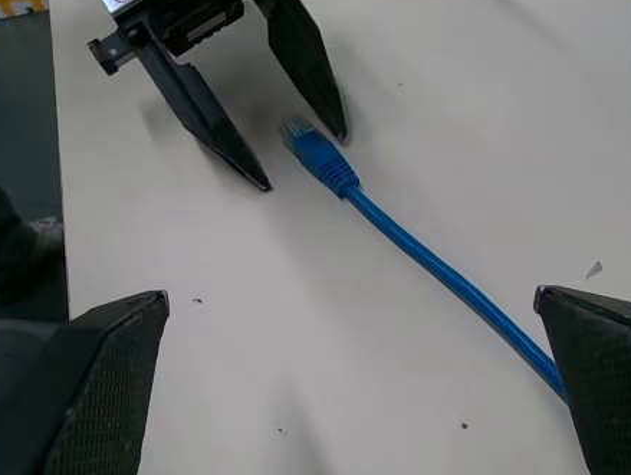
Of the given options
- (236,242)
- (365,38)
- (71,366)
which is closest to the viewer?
(71,366)

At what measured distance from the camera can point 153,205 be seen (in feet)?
0.71

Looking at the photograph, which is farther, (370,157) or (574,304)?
(370,157)

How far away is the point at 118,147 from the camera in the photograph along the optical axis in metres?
0.24

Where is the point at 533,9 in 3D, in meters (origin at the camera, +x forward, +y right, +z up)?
(0.246, 0.093, 0.097)

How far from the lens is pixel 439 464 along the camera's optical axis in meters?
0.15

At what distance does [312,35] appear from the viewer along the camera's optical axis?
0.711 ft

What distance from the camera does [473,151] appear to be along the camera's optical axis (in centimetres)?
20.8

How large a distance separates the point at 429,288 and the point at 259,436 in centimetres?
7.0

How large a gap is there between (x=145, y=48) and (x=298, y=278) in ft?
0.34

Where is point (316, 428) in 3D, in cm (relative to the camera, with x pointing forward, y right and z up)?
(16.2, 0.0, -5.5)

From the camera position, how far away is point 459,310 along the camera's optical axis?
0.18m

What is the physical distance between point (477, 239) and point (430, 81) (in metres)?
0.08

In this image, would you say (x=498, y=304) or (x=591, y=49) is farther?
(x=591, y=49)

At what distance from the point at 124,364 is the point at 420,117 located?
0.17 meters

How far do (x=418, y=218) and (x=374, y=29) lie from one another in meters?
0.10

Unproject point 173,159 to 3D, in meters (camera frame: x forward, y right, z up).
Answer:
(0.229, -0.058, 0.032)

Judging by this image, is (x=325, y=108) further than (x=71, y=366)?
Yes

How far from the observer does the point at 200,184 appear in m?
0.22

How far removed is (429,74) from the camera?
23.4 cm

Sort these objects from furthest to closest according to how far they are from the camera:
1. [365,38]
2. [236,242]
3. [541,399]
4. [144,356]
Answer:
1. [365,38]
2. [236,242]
3. [541,399]
4. [144,356]

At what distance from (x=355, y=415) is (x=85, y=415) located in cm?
11.0

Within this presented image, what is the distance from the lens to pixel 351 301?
7.23 inches
